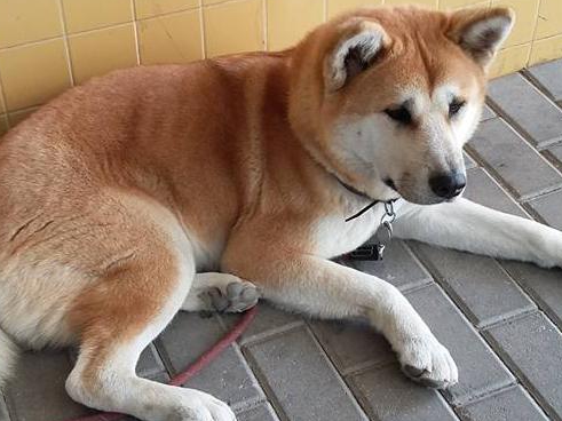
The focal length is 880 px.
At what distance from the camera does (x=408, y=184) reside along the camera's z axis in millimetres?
2310

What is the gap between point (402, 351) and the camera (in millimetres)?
2383

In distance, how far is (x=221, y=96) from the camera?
2.61 metres

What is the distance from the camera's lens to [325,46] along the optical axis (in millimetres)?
2289

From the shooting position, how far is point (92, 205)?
7.84 ft

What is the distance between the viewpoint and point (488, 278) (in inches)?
108

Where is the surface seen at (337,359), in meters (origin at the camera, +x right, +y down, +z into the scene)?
(0.16, 0.42, 2.47)

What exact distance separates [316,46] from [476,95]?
1.49 ft

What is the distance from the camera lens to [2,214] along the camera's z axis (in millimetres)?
2331

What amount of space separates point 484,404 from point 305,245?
2.15 feet

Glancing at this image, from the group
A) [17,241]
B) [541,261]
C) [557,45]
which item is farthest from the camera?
[557,45]

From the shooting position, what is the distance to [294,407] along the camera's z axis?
233 centimetres

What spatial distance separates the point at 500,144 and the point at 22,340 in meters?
1.86

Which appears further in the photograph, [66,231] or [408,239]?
[408,239]

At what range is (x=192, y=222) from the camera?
2580 mm

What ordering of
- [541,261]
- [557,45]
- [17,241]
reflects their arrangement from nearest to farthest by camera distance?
[17,241], [541,261], [557,45]

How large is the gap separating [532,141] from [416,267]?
836 millimetres

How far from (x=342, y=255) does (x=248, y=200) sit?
377 millimetres

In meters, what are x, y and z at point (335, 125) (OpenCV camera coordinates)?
(0.15, -0.23, 2.35)

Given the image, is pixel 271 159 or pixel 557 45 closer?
pixel 271 159

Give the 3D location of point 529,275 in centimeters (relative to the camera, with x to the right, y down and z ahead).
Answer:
(76, 20, 274)

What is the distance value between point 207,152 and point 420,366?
86 cm
